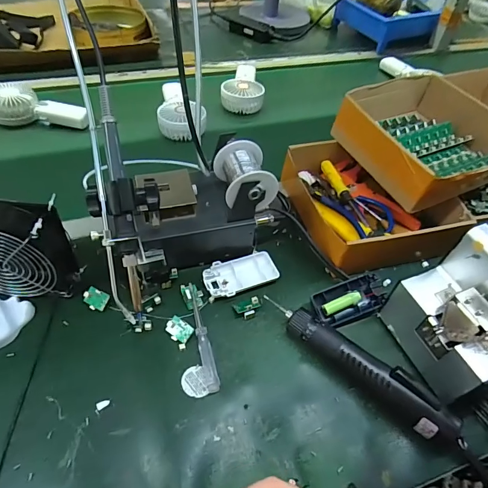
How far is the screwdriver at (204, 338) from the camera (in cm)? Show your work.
Edge pixels: (190, 285), (216, 392)
Physical span across the line of sight ≈ 12.8 cm
Span in pixels = √((216 − 190)² + (392 − 285)²) = 110 px
Focal length ≈ 380 px
Distance = focal length × physical span ÷ span in pixels = 380 × 12.8 ÷ 110 = 44.2 cm
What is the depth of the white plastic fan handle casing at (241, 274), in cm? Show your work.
Edge pixels: (204, 285), (273, 262)
Physical span across the line of sight ≈ 9.5 cm
Span in pixels = √((273 − 204)² + (285 − 262)²) = 73 px
Distance = focal length × physical span ÷ span in pixels = 380 × 9.5 ÷ 73 = 49.5 cm
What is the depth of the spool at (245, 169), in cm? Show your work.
Edge pixels: (227, 143), (262, 211)
Physical span across the line of sight ≈ 9.5 cm
Span in pixels = √((262 − 227)² + (211 − 143)²) = 76 px
Distance = focal length × physical span ÷ span in pixels = 380 × 9.5 ÷ 76 = 47.5 cm
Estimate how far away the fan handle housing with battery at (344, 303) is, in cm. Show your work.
Edge pixels: (313, 312), (390, 282)
Physical span across the line of sight ≈ 10.3 cm
Span in pixels = √((390 − 313)² + (312 − 282)²) = 83 px
Distance = focal length × physical span ÷ span in pixels = 380 × 10.3 ÷ 83 = 47.2 cm
